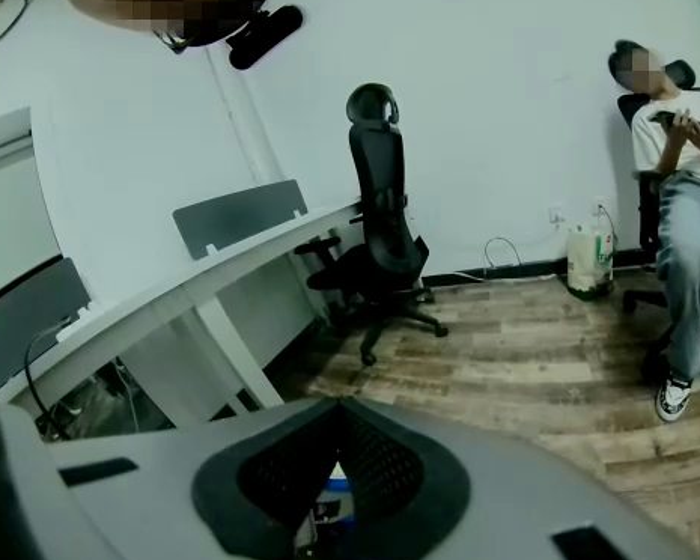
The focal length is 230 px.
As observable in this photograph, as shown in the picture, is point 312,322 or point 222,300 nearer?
point 222,300

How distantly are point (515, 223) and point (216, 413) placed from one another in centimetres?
189.7

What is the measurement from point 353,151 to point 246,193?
64.9 centimetres

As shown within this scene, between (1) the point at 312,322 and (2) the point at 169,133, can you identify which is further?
(1) the point at 312,322

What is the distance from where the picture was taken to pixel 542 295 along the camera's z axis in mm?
1035

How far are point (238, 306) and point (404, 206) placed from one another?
0.962 metres

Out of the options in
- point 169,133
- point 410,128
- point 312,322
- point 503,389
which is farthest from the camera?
point 312,322

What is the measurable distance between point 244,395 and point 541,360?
4.523 ft

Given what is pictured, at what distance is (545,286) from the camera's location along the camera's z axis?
1.083 meters

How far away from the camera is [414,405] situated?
780mm

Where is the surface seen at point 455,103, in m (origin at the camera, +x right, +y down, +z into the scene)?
(0.570, -0.952, 1.001)

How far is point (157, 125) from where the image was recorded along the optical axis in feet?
2.628

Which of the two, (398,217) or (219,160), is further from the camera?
(219,160)

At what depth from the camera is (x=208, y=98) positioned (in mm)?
1034

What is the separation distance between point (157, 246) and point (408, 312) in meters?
1.248

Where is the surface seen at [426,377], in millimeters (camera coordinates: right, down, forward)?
(325, 406, 890)

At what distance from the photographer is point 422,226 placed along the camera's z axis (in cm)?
140.3

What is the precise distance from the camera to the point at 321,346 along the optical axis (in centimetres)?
138.4

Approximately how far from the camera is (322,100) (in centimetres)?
122.4

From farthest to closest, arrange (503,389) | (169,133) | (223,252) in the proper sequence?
(169,133)
(503,389)
(223,252)

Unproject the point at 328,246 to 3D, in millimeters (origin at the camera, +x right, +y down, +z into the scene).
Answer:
(-89, -144, 960)

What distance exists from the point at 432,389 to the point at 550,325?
0.623m

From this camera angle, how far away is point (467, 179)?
1170 mm
